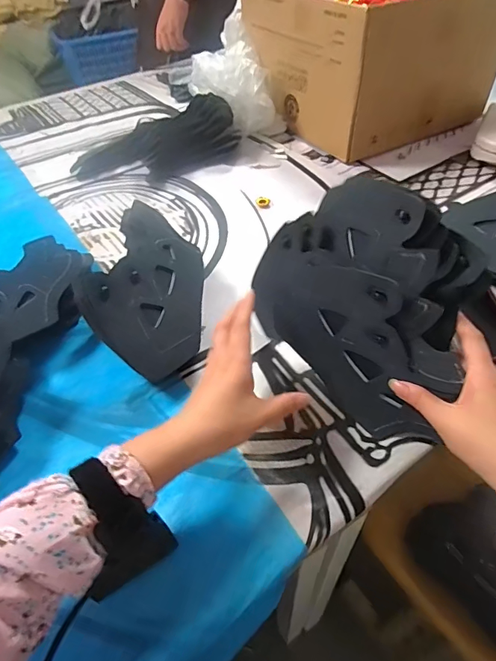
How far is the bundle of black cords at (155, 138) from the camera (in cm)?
74.2
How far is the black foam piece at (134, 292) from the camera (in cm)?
49.1
